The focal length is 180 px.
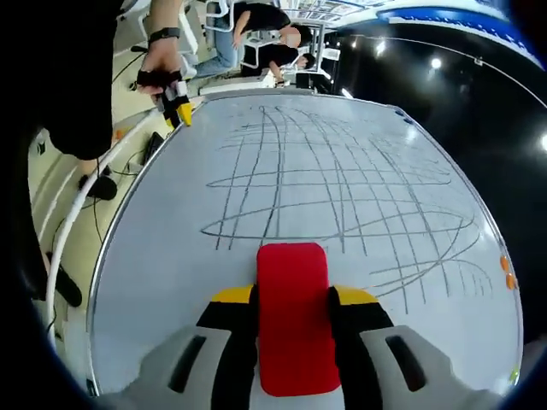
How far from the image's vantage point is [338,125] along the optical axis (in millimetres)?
306

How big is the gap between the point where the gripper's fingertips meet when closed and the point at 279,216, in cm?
6.8

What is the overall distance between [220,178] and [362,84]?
386.3cm

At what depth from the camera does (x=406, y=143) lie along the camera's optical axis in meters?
0.29

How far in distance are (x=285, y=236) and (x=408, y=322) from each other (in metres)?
0.14

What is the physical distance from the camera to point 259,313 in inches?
3.81

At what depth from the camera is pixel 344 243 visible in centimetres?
15.4

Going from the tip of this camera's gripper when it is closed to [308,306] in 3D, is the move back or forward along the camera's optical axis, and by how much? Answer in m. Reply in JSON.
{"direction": "back", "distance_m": 0.027}

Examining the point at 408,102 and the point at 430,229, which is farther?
the point at 408,102

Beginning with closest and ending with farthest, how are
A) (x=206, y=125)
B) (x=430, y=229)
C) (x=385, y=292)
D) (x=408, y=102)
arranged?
(x=385, y=292) < (x=430, y=229) < (x=206, y=125) < (x=408, y=102)

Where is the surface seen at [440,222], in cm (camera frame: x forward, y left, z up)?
(17.0, -19.1, -1.8)

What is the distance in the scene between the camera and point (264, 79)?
1.63 m

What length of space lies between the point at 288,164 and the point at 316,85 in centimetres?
506.1

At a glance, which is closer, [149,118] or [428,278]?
[428,278]

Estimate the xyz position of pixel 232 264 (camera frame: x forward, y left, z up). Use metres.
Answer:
(0.140, 0.047, -0.047)

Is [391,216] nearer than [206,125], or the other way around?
[391,216]

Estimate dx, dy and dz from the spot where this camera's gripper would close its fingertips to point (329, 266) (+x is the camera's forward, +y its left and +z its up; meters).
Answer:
(0.013, -0.021, 0.008)

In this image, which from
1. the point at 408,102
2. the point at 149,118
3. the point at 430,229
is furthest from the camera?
the point at 408,102

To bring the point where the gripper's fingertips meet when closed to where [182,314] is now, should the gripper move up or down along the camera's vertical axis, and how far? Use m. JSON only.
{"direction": "down", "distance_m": 0.030}

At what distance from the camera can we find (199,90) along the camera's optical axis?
1.54 metres

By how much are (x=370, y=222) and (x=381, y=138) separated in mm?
204

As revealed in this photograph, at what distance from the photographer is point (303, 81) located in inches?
156.85

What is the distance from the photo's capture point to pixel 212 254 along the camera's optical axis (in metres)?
0.14

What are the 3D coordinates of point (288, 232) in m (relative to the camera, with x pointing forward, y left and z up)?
(0.161, 0.001, -0.022)

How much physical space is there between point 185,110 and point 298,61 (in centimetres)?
225.9

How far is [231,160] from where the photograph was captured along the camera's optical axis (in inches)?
8.93

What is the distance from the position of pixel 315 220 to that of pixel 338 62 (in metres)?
4.85
